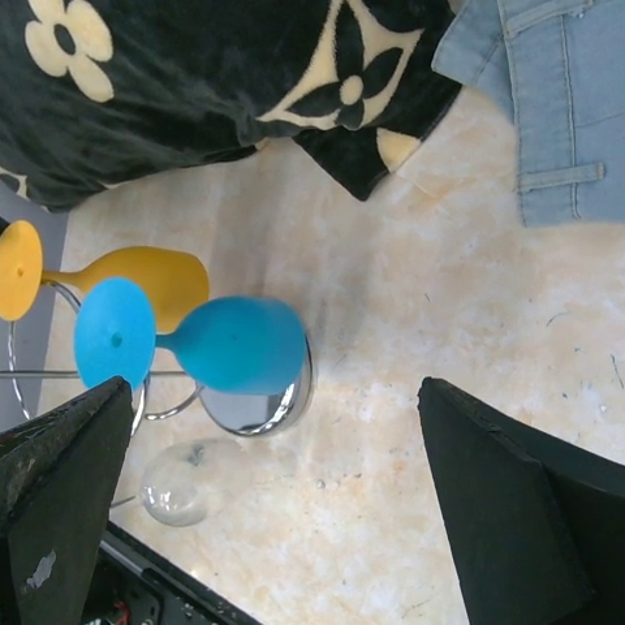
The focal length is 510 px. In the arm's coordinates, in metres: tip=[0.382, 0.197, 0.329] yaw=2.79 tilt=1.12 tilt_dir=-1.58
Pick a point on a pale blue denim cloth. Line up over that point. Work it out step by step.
Pale blue denim cloth: pixel (599, 81)
Spot straight below the gripper: (504, 390)
Error right in the picture ≈ 0.083 m
Error up in the picture ≈ 0.217 m
Picture right, in the arm's axes = (cos(yaw), sin(yaw)) = (cos(2.79), sin(2.79)) = (-0.939, 0.344)
Picture up, in the arm's axes = (-sin(yaw), cos(yaw)) = (-0.344, -0.939)
Move = error right × picture right + error up × picture up = 0.083 × (-0.939, 0.344) + 0.217 × (-0.344, -0.939) = (-0.153, -0.175) m
Target = tip + move = (0.382, 0.197) + (-0.153, -0.175) = (0.229, 0.022) m
Distance to move = √((-0.153)² + (-0.175)²) = 0.232 m
Lined up before moving (within 0.02 m)? 0.232 ≥ 0.02, so no
